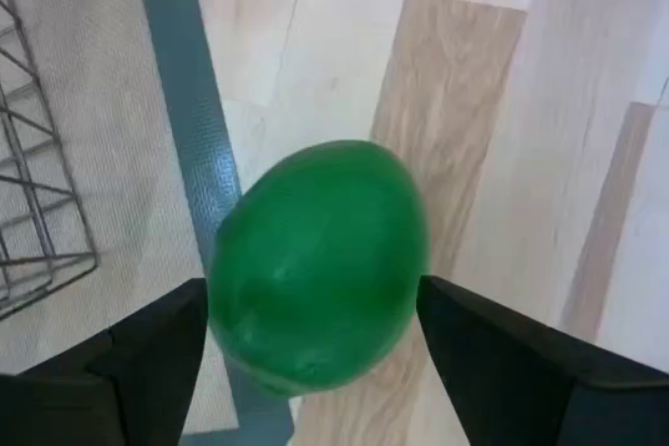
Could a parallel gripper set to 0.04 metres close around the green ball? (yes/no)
No
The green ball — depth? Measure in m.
Roughly 0.111 metres
